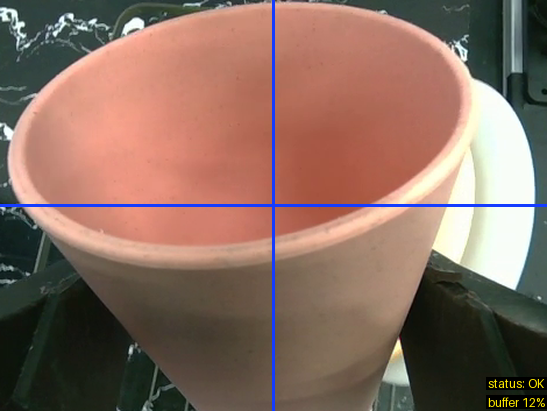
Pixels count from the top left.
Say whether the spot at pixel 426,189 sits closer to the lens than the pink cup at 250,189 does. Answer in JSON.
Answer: {"result": true}
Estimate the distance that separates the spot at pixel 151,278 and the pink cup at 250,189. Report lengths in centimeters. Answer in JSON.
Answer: {"result_cm": 8.7}
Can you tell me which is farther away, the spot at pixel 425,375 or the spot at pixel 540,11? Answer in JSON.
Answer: {"result": "spot at pixel 540,11"}
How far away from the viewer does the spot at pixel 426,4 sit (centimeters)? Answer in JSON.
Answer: {"result_cm": 44.7}
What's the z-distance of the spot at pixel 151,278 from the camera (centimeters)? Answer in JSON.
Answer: {"result_cm": 6.2}
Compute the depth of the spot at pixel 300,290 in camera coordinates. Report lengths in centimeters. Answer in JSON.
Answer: {"result_cm": 6.3}
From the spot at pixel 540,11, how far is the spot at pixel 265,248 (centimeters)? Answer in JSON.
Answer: {"result_cm": 47.1}
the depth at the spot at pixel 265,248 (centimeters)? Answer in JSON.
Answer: {"result_cm": 5.7}
